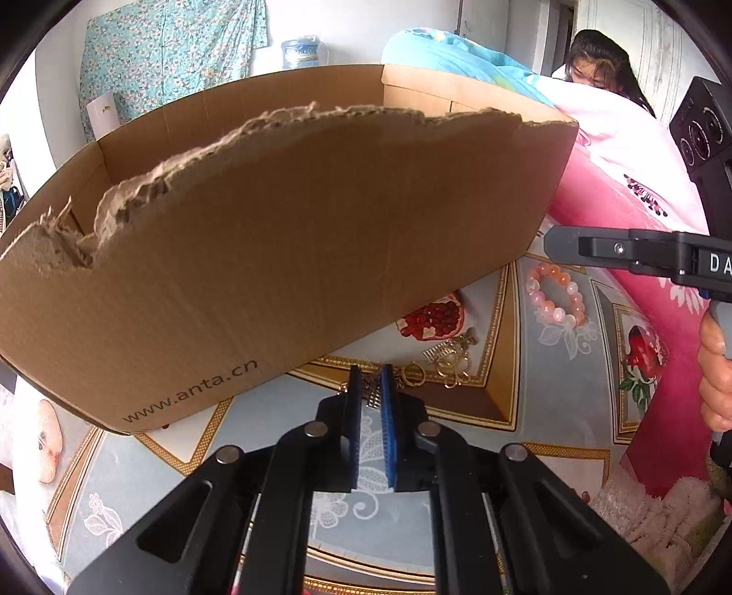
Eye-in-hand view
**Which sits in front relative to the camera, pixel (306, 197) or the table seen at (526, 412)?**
pixel (306, 197)

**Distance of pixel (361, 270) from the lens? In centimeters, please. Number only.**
10.6

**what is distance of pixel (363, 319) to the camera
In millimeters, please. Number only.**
135

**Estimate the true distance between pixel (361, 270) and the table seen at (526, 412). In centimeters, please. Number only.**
11.1

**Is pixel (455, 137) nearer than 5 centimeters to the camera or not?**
No

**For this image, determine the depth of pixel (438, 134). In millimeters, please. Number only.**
73

